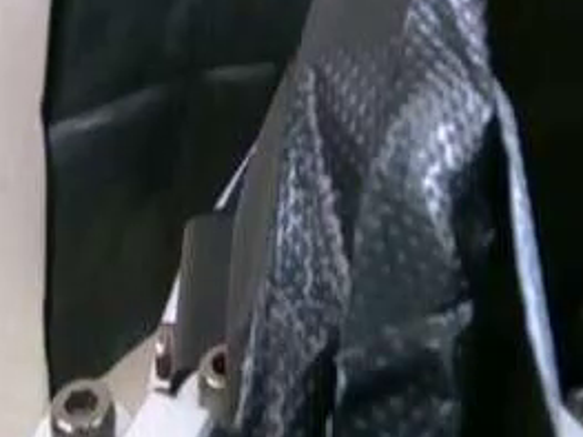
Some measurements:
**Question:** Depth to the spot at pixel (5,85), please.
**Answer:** 356mm

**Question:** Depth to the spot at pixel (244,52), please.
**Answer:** 363mm

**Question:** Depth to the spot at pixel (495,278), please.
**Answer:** 78mm

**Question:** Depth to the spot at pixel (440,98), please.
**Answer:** 76mm

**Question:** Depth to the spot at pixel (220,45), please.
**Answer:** 351mm

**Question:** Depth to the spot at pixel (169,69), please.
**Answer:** 331mm

